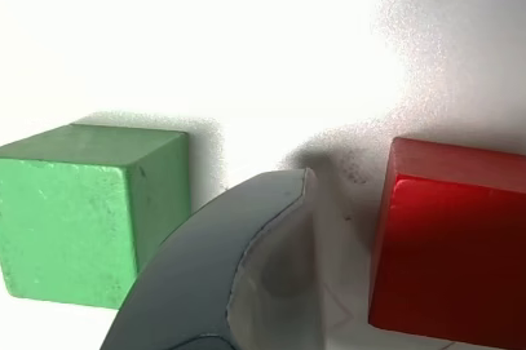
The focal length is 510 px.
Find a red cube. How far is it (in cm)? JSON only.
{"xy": [474, 240], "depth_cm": 11.1}
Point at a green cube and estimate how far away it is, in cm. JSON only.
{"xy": [82, 213], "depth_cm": 12.4}
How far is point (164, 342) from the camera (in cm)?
7.5
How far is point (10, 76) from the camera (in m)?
0.154
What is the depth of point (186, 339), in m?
0.075
